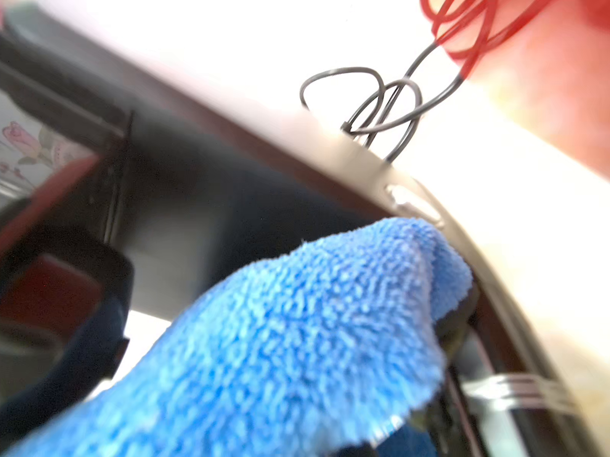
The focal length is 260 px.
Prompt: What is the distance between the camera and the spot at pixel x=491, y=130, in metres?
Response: 0.145

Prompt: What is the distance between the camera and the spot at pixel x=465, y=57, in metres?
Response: 0.186

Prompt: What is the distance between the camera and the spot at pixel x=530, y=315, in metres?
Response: 0.100

